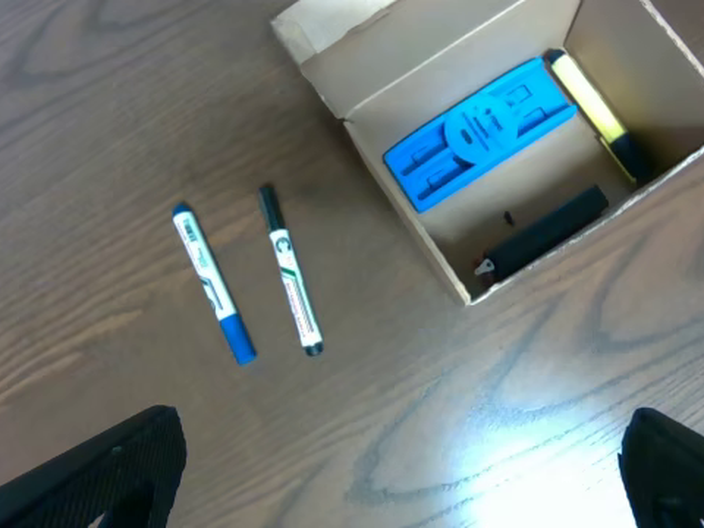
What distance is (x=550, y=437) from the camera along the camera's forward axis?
33.8cm

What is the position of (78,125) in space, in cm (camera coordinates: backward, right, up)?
(-44.2, -23.9, 12.2)

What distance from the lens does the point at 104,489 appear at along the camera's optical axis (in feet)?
0.251

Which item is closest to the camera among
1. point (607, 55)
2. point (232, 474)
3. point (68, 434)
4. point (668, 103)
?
point (668, 103)

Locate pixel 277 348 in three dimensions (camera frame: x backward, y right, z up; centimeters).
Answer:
(-38.4, -5.7, -6.7)

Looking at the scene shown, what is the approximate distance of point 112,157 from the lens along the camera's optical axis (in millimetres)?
432

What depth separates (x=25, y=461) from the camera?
41.3 cm

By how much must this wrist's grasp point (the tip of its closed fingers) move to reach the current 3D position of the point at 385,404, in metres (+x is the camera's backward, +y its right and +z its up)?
(-0.269, 0.017, -0.073)

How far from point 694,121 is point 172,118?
39.9cm

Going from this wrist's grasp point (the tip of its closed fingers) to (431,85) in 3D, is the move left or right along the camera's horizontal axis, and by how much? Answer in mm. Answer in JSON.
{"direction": "right", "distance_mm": 45}

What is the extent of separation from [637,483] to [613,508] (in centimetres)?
30.6

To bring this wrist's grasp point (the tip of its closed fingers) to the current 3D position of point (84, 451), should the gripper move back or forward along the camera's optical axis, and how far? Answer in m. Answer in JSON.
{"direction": "back", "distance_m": 0.018}

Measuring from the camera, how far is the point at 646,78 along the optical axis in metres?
0.299

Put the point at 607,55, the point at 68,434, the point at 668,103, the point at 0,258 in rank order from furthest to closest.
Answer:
the point at 0,258
the point at 68,434
the point at 607,55
the point at 668,103

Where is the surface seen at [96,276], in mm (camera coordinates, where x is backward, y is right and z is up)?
(-421, -214, -10)

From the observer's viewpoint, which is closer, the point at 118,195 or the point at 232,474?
the point at 232,474

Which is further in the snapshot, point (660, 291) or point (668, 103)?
point (660, 291)

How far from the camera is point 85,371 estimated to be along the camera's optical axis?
413 mm

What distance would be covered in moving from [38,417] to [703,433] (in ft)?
1.703

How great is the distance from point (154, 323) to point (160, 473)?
33.8cm

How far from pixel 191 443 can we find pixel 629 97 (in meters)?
0.424

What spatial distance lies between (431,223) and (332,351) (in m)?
0.127

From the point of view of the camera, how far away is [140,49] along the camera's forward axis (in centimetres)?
44.0

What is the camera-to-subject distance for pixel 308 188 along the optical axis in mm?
395

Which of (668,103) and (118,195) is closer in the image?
(668,103)

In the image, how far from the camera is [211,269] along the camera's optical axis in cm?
38.8

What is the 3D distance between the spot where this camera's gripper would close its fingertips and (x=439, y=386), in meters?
0.275
